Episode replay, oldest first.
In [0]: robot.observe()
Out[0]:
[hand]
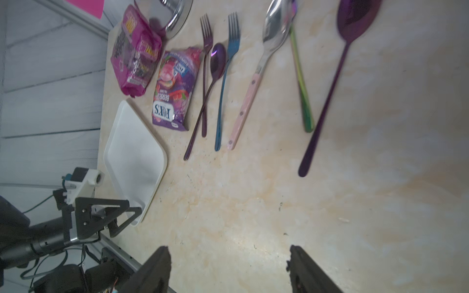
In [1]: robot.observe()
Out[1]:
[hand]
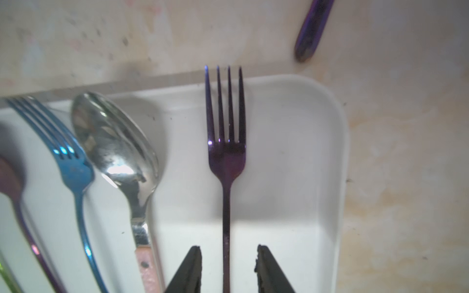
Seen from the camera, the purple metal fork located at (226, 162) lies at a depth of 101 mm.
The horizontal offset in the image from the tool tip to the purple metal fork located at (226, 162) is 4 mm to the left.
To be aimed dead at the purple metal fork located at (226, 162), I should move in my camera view up.
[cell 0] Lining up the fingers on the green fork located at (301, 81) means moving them 88 mm to the right and 68 mm up.
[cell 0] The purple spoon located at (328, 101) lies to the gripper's right.
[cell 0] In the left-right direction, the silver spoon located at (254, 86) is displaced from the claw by 31 mm to the right.
